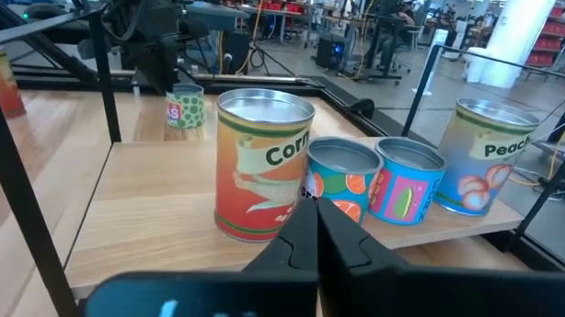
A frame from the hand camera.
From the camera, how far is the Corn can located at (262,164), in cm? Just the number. 20
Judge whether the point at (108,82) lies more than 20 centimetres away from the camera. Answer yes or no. Yes.
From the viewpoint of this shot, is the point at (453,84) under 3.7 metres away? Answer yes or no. No.
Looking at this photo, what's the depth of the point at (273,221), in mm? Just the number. 225
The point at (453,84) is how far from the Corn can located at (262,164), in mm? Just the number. 5592
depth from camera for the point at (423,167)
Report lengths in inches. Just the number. 10
